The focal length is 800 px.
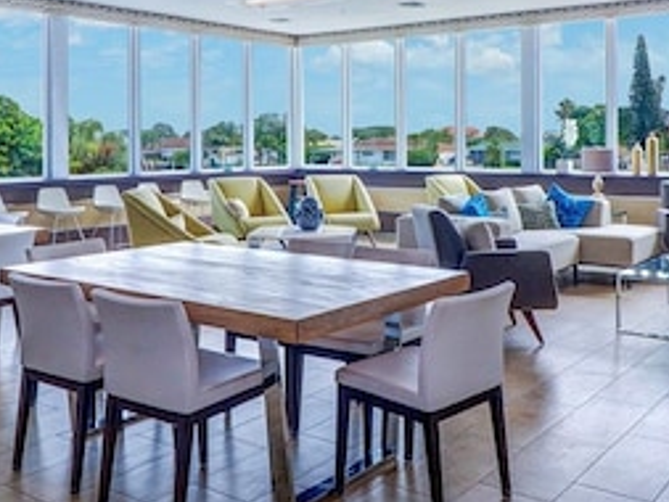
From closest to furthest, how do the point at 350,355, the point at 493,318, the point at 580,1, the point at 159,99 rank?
the point at 493,318, the point at 350,355, the point at 580,1, the point at 159,99

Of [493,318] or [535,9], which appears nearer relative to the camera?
[493,318]

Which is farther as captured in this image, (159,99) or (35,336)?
(159,99)

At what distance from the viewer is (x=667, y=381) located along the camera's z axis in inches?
172

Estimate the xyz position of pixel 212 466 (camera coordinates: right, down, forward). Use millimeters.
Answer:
(-485, 863, 3484)

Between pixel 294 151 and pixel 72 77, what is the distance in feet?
11.9

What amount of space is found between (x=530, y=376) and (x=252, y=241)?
12.1 feet

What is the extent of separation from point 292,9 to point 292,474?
717 cm

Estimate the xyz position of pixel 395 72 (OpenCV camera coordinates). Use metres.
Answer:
(0.87, -2.51, 10.91)

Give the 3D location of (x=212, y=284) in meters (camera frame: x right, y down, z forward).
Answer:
(-0.49, 0.12, 3.43)

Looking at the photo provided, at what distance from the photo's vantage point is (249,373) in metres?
3.07

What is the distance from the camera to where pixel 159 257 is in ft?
13.8

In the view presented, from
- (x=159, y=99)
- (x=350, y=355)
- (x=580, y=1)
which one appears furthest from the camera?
(x=159, y=99)

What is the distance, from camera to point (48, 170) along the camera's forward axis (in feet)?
29.9

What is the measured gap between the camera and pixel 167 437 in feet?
12.6

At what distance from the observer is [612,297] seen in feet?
21.9

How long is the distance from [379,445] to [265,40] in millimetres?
8554

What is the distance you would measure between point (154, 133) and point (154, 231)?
324cm

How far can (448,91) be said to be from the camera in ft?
34.1

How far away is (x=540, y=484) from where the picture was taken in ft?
10.4

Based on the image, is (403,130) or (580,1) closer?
(580,1)

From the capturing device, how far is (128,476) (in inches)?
134

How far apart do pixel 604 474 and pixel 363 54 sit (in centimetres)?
886
